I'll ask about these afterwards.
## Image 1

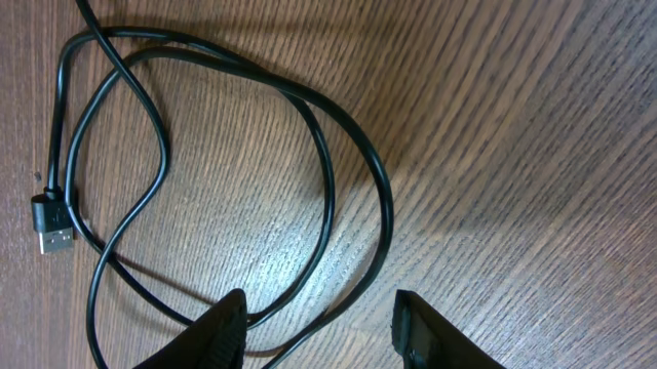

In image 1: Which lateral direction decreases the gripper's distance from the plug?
left

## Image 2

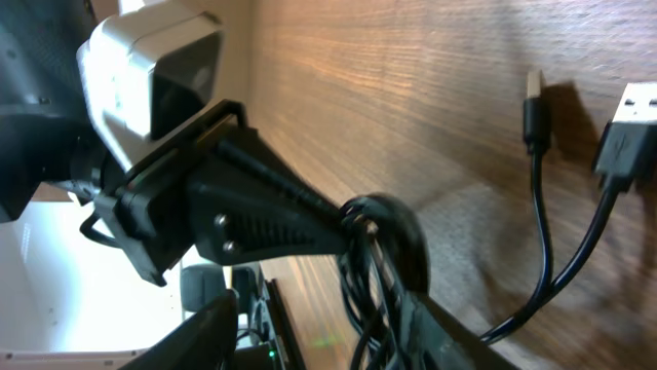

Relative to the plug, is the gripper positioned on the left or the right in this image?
left

